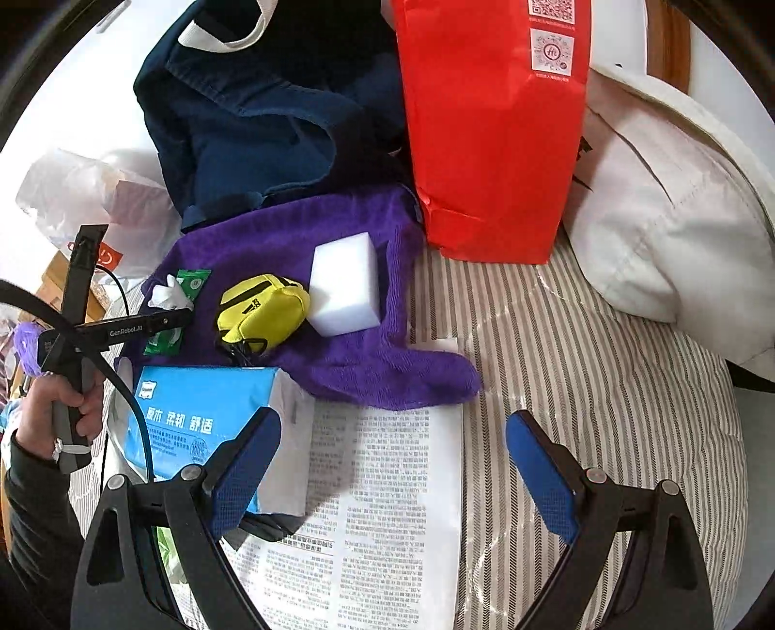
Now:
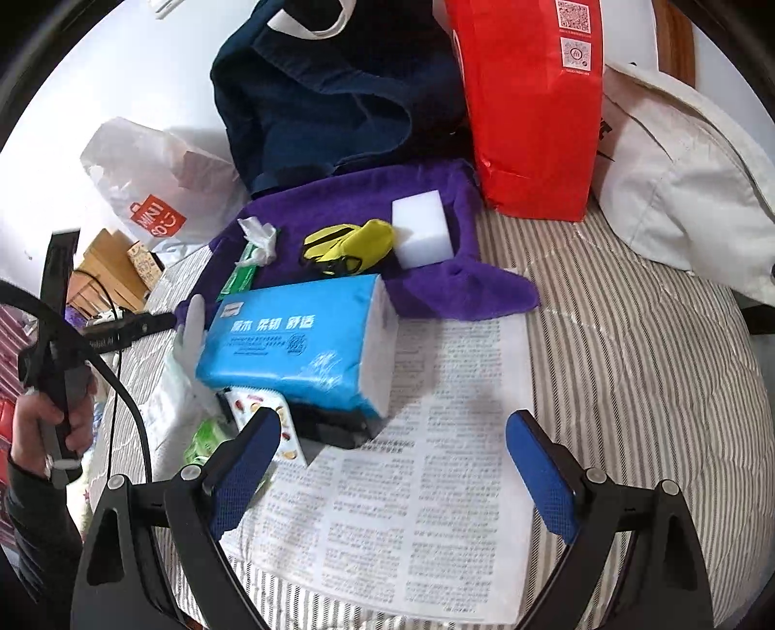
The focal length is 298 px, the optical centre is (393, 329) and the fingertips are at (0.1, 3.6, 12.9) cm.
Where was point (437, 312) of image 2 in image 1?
[356, 399]
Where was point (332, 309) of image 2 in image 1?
[230, 412]
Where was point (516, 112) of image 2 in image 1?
[463, 132]
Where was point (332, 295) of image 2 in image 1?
[231, 391]
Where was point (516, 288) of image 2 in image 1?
[449, 376]
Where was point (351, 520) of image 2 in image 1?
[280, 606]
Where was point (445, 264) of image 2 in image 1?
[368, 338]
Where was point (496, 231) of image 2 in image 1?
[438, 282]
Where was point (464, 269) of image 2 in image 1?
[384, 356]
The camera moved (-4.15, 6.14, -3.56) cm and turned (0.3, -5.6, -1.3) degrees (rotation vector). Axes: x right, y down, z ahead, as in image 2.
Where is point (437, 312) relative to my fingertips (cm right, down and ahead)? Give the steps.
Match in image 1: (356, 399)
Lens distortion: small
Corrected for the turn = (356, 399) rotated by (-0.3, 5.6, 1.3) degrees = (384, 400)
Parallax in y = 400 − 312 = 88 px
Pixels from centre = 400 − 329 = 71 px
Depth = (focal length × move down − pixels from centre × move ahead) ÷ parallax = (298 × 6.14 − 71 × (-3.56)) ÷ 88 = (1829.72 − (-252.76)) ÷ 88 = 2082.48 ÷ 88 = 23.7 cm
Right of the camera = (x − centre x) × depth ÷ focal length = (437 − 393) × 23.7 ÷ 298 = 3.5 cm
Down from the camera = (y − centre y) × depth ÷ focal length = (312 − 329) × 23.7 ÷ 298 = -1.4 cm
Offset = (right, down, depth) − fingertips = (3.5, -1.4, 23.7) − (0.1, 3.6, 12.9) = (3.4, -5.0, 10.8) cm
Would the fingertips close on that exact spot? no
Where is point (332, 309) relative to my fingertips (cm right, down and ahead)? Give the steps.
Match in image 1: (230, 412)
Lens distortion: too large to triangulate
Depth ≈ 19.4 cm
Right of the camera = (x − centre x) × depth ÷ focal length = (332 − 393) × 19.4 ÷ 298 = -4.0 cm
Down from the camera = (y − centre y) × depth ÷ focal length = (309 − 329) × 19.4 ÷ 298 = -1.3 cm
Offset = (right, down, depth) − fingertips = (-4.0, -1.3, 19.4) − (0.1, 3.6, 12.9) = (-4.1, -4.9, 6.5) cm
Would the fingertips close on that exact spot? no
